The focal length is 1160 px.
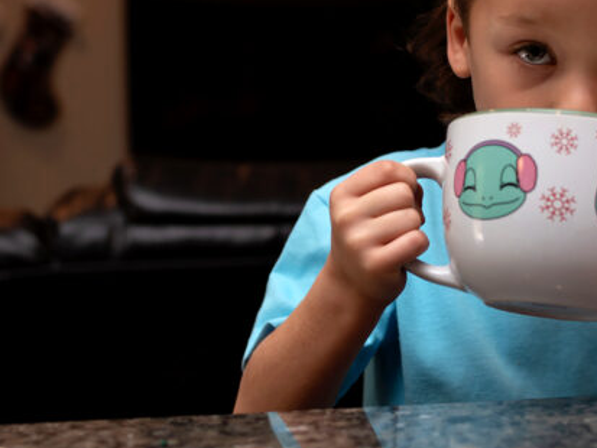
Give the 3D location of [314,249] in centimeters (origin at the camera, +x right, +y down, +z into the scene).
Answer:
(2, 2, 108)

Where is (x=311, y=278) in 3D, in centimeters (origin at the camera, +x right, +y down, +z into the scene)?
(1, 5, 108)

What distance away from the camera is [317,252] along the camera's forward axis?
1072 mm

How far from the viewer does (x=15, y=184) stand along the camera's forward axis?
5.75m

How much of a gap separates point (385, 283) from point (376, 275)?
21mm

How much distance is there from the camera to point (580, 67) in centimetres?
90

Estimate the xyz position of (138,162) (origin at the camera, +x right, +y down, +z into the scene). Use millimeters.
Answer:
(-294, -113, 2201)

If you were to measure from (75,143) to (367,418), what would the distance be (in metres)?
5.13

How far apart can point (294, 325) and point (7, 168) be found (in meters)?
5.00

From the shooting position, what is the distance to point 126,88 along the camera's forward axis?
5.74 meters

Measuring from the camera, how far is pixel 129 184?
6.95 feet

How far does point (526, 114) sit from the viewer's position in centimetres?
67

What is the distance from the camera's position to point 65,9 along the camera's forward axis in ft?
18.5

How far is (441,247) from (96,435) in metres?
0.49

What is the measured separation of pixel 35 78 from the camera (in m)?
5.67

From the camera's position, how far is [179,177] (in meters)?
2.15
